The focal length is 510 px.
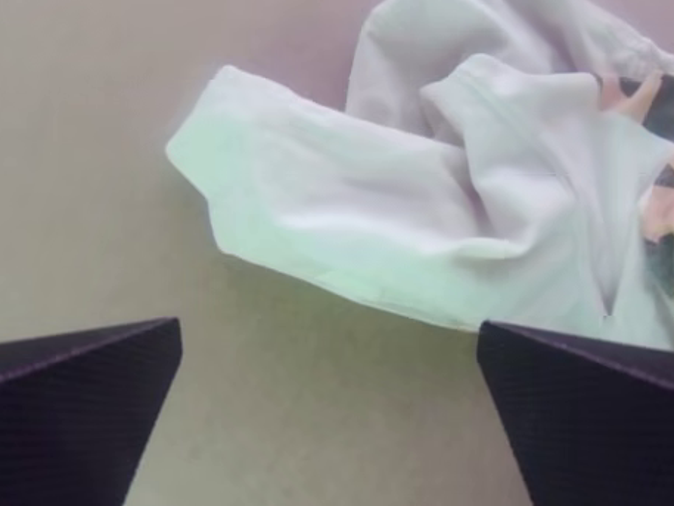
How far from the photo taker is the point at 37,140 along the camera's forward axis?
190 millimetres

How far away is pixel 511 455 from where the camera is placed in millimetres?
200

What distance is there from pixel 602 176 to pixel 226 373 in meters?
0.165

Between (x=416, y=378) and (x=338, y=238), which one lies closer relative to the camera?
(x=338, y=238)

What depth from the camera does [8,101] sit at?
0.189m

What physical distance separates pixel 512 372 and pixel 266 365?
118 millimetres

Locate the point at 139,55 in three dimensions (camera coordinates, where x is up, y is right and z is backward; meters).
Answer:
(0.084, -0.086, -0.197)

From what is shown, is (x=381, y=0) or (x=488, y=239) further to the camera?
(x=381, y=0)

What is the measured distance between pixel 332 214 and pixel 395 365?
75 mm

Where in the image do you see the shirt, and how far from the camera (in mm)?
(365, 201), 159 mm

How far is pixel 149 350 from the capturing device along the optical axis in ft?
0.303

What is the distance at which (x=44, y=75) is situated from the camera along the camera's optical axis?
0.192m

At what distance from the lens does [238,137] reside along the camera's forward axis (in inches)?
6.29

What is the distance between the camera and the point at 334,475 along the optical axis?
0.193 m

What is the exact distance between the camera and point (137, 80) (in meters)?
0.196

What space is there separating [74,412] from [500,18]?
0.206m

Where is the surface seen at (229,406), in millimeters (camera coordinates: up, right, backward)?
(-61, -42, -191)

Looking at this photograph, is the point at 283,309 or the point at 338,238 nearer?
the point at 338,238
